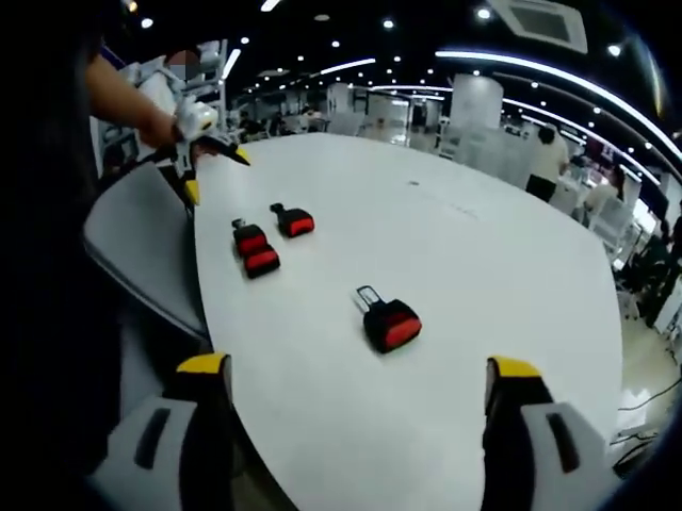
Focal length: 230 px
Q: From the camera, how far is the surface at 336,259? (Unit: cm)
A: 34.3 centimetres
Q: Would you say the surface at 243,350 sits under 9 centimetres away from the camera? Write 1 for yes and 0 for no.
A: 0
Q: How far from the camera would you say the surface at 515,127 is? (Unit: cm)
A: 340.2 centimetres
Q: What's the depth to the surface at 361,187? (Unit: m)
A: 0.599 metres
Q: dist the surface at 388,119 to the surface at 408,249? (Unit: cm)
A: 604.7 centimetres
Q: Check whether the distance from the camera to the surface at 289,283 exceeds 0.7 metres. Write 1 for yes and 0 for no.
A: 0
